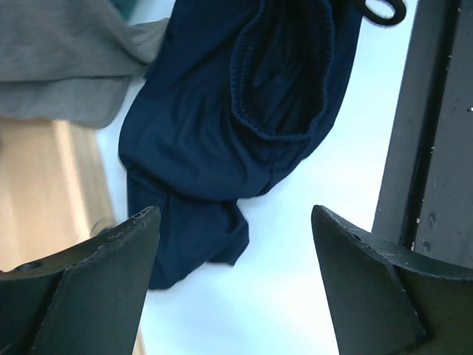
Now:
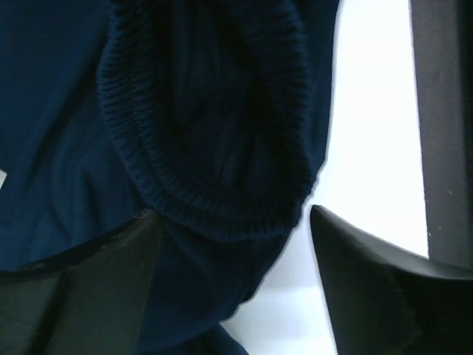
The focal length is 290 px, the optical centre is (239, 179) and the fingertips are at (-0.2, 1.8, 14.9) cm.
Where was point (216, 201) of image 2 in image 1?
[265, 129]
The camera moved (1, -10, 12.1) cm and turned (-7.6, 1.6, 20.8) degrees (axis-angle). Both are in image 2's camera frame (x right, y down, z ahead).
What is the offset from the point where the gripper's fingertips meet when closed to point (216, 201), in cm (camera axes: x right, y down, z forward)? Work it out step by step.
Same point in image 1: (265, 129)
Lens distortion: small
Corrected for the turn = (265, 129) rotated by (7.6, -1.6, -20.8) degrees = (231, 84)
Disparity in y = 84 - 201 = -117 px
Pixels from centre = 84 - 179 = -95 px
Depth = (focal length * move down - pixels from centre * move ahead) / disparity = (290 * (-10) - (-95) * 12.1) / (-117) = (-2900 - (-1149.5)) / (-117) = -1750.5 / (-117) = 15.0 cm
Right of the camera = (x - centre x) * depth / focal length = (216 - 239) * 15.0 / 290 = -1.2 cm
Down from the camera = (y - centre y) * depth / focal length = (201 - 179) * 15.0 / 290 = 1.1 cm
From the fingertips = (right, down, depth) - fingertips = (-1.2, 1.1, 15.0) - (-0.2, 1.8, 14.9) = (-1.0, -0.7, 0.1) cm
Between the fingers? maybe
